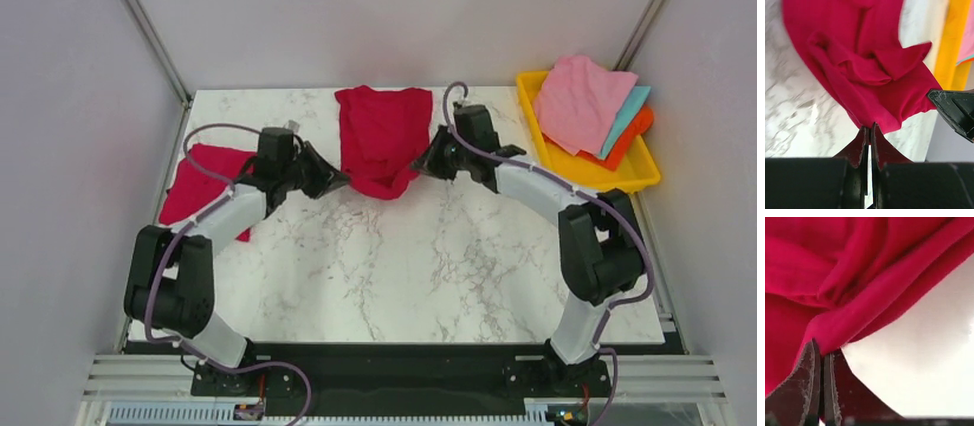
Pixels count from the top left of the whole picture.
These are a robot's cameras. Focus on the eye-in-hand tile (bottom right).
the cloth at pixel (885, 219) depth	19.5 cm.
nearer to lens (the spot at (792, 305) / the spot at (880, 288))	The spot at (880, 288).
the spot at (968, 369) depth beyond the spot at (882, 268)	4.2 cm.
